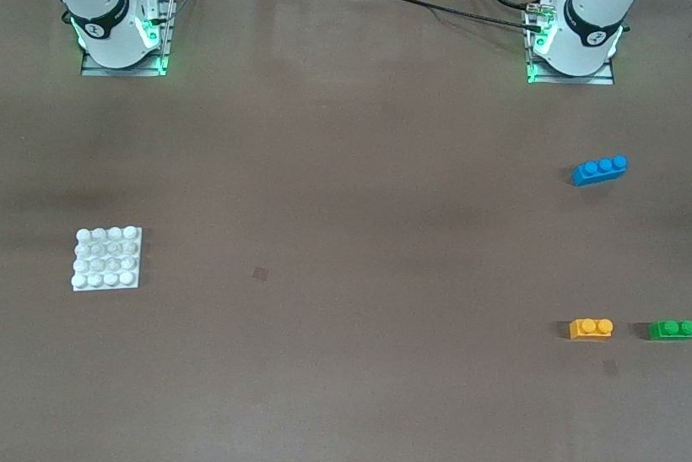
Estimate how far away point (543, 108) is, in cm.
122.8
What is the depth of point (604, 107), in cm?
123.2
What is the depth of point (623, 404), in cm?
102.4
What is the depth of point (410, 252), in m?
1.128
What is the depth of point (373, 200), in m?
1.164
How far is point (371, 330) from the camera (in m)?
1.073
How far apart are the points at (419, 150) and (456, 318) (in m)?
0.379
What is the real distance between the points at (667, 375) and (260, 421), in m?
0.773
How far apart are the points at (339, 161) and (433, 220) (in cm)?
23.9
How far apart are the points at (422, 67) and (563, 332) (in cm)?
66.2
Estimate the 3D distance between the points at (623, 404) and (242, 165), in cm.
89.2
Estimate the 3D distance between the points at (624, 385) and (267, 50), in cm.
103.7
